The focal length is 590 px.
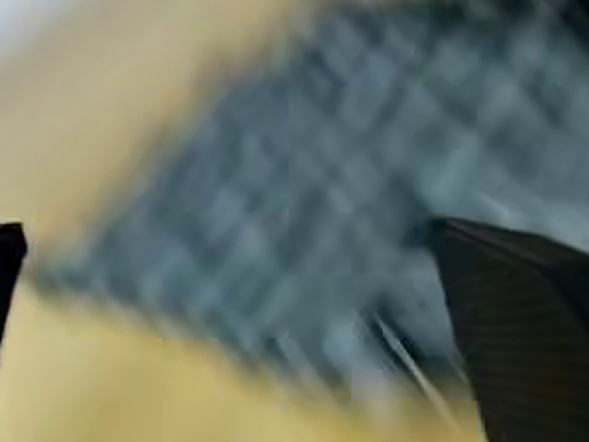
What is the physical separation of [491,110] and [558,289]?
234 millimetres

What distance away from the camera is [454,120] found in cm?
29.5

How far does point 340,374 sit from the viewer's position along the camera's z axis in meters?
0.224

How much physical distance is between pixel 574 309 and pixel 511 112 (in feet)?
0.762

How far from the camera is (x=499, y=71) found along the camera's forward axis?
0.309m

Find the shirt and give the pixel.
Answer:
(458, 203)

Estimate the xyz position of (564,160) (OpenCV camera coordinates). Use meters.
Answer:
(0.103, -0.024, 0.257)

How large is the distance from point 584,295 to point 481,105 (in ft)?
0.786

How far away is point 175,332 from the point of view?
0.870 ft

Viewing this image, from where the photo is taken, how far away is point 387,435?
202 millimetres

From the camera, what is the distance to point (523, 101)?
11.32 inches

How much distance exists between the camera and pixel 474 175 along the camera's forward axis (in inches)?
10.45

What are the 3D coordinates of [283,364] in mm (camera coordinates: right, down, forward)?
(-5, 56, 234)

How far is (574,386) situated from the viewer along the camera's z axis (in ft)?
0.229
